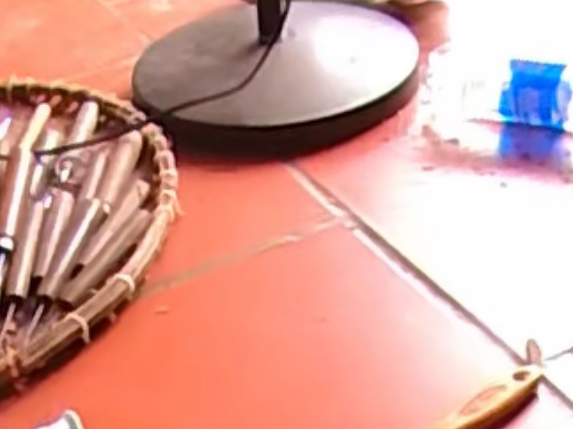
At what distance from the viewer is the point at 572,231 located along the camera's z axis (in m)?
0.85

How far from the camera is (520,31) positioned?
1.21 m

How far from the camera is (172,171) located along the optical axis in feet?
2.85

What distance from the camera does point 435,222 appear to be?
2.762ft

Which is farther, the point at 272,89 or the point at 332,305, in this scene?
the point at 272,89

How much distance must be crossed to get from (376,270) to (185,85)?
0.929ft

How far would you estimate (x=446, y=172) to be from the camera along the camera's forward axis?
0.86 m

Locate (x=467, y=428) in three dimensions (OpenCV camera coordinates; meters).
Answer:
(0.105, 0.124, 0.600)

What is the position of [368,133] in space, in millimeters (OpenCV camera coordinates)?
(72, -71, 916)

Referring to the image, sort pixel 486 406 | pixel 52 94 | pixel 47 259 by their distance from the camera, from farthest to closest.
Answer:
1. pixel 52 94
2. pixel 47 259
3. pixel 486 406

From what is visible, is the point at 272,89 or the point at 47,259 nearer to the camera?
the point at 47,259

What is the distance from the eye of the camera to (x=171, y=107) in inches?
36.34

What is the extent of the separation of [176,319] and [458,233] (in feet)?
0.84

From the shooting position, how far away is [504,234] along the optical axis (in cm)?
84.8

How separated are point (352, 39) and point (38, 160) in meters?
0.33

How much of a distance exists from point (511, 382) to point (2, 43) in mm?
778

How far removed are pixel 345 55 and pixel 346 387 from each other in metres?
0.45

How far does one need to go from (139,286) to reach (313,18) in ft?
1.42

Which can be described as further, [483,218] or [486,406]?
[483,218]

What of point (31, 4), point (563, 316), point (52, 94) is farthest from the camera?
point (31, 4)

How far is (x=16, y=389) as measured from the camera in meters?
0.67

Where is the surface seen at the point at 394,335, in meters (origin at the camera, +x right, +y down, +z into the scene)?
(0.072, 0.081, 0.692)

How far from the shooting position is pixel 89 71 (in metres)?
1.09
